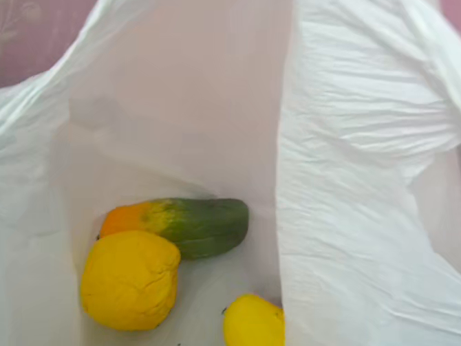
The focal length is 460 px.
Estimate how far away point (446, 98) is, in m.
0.154
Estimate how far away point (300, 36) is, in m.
0.180
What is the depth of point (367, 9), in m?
0.159
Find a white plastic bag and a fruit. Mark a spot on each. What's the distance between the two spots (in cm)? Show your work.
White plastic bag: at (299, 40), depth ≈ 18.1 cm
Fruit: at (203, 225), depth ≈ 38.9 cm
Offset in the image plane ≈ 11.9 cm
Depth offset = 38.9 − 18.1 = 20.8 cm
Total distance = √(offset in the image plane² + depth offset²) = √(11.9² + 20.8²) = 24.0 cm
